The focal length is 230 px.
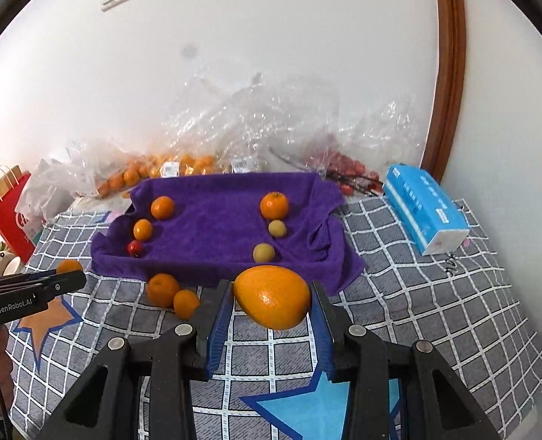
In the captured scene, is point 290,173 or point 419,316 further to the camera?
point 290,173

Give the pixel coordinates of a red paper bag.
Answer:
(9, 206)

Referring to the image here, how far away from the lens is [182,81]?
16.69 inches

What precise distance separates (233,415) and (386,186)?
0.399 meters

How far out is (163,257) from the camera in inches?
11.75

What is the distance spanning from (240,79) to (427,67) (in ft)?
1.510

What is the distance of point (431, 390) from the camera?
0.041m

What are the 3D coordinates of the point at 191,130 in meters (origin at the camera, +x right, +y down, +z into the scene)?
(-0.166, -0.189, 0.437)

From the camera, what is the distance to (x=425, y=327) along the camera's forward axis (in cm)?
19.6

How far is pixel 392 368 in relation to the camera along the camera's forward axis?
6.0 centimetres

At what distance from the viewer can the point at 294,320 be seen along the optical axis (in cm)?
9.9

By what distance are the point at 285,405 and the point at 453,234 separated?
29.9cm

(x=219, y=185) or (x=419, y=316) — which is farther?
(x=219, y=185)

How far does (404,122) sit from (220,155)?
1.285 feet

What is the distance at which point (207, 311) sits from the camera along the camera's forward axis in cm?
8.7

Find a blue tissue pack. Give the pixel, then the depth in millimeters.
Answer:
(424, 208), 271 millimeters

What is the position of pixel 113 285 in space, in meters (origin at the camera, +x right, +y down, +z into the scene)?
(-0.221, 0.090, 0.259)

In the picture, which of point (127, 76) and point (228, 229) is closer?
point (228, 229)

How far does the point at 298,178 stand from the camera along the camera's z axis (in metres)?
0.392
